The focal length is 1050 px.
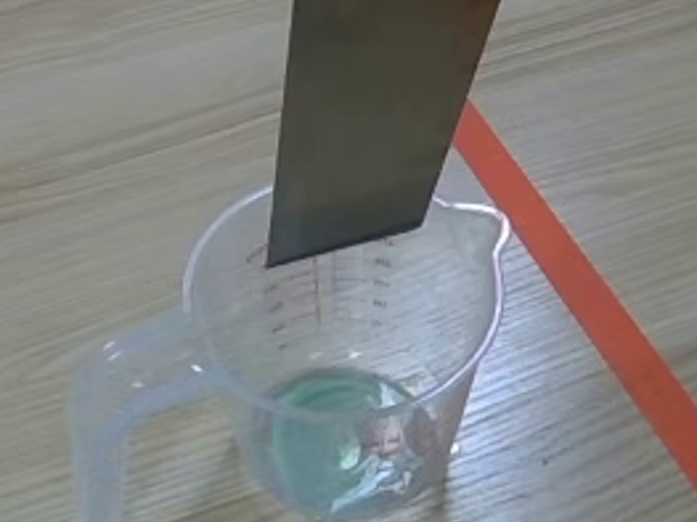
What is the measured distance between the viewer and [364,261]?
35.1 cm

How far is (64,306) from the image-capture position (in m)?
0.408

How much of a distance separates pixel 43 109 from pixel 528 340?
0.247m

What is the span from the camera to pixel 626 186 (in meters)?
0.454

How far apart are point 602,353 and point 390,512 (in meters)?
0.106

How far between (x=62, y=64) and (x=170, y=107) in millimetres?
64

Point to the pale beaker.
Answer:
(340, 382)

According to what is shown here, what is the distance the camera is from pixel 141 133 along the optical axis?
47.4 cm

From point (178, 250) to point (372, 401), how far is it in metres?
0.109

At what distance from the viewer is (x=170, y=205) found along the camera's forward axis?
44.4 centimetres

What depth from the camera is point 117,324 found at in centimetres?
40.3

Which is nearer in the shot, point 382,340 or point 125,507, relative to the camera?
point 125,507

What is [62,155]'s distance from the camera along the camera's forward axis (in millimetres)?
464

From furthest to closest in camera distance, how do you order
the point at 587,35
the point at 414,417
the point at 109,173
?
the point at 587,35 → the point at 109,173 → the point at 414,417

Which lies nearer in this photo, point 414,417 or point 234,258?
point 414,417

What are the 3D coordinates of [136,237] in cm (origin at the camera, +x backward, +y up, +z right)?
(-43.2, 1.0, -8.9)

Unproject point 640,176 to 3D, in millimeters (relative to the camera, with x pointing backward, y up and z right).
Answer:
(-458, 36, 124)

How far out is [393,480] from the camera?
341 mm
